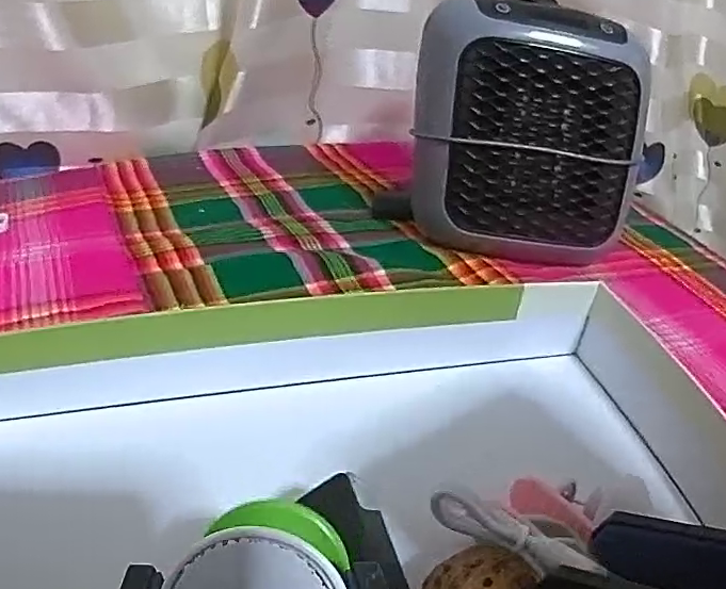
Q: Figure out whether the point at 35,284 or the point at 145,479 is nearer the camera. Answer in a sentence.
A: That's the point at 145,479.
Q: The white box seen at 252,374 or the point at 224,185: which one is nearer the camera? Answer in a sentence.
A: The white box seen at 252,374 is the nearer one.
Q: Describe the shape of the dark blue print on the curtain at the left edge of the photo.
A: The dark blue print is heart-shaped.
Q: Distance of the point at 392,202 from the lens? Tell me briefly.
A: Around 377 millimeters.
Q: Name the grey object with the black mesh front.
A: A small portable heater
Q: How far does the point at 313,129 sit from the white box seen at 252,374? Answer in a sentence.
A: They're about 299 millimeters apart.
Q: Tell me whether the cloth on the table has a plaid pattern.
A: Yes, the cloth has a plaid pattern.
